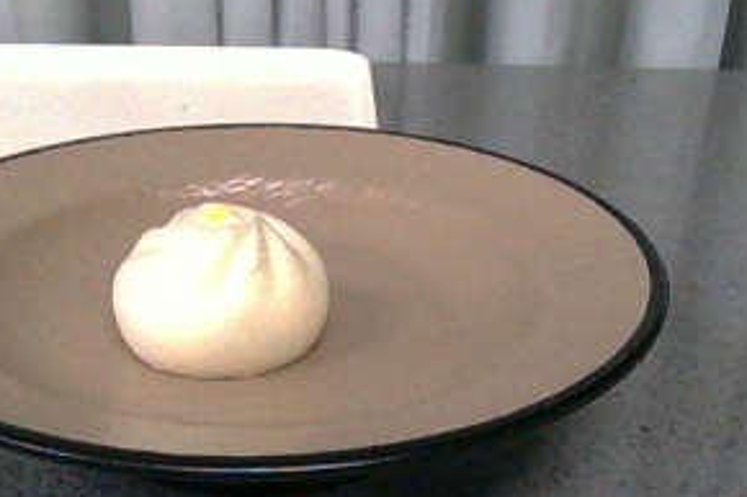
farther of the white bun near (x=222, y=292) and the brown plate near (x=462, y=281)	The brown plate
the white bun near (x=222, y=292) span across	5.8 centimeters
